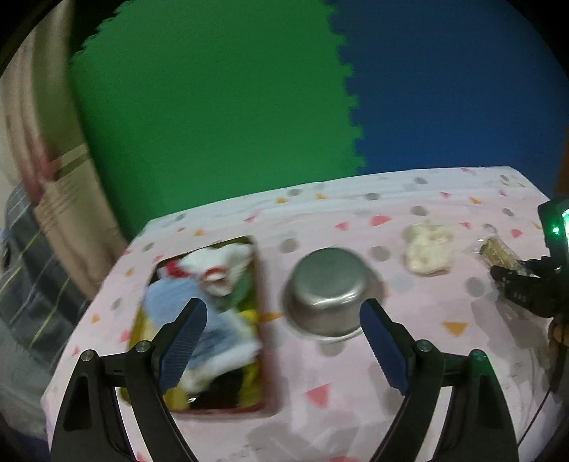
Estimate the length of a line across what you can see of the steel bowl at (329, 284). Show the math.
Actual span ≈ 10.7 cm
Opposite edges: (304, 334), (357, 256)
Apparent span = sqrt((357 - 304)^2 + (334 - 256)^2) = 94 px
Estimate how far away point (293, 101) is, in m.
0.405
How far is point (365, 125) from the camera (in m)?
0.423
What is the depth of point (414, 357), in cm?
6.2
